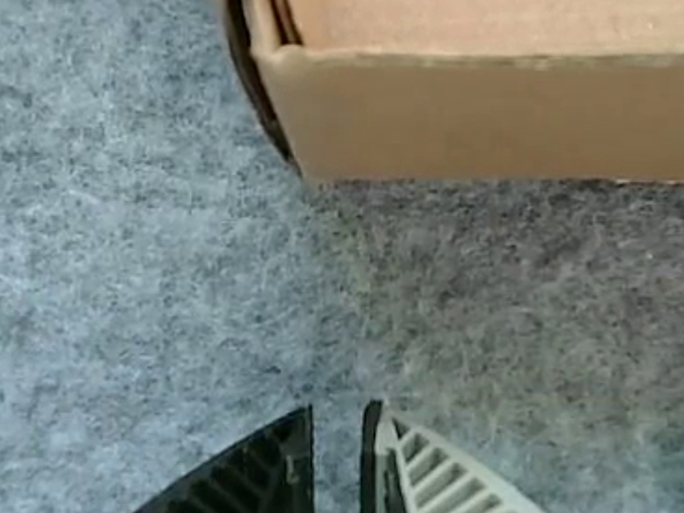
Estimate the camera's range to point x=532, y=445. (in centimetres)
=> 12.3
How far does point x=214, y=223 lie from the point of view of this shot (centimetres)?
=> 12.7
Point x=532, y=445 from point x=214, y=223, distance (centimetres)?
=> 5.8
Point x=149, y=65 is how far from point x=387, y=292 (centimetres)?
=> 5.0
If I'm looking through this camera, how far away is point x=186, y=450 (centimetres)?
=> 12.4
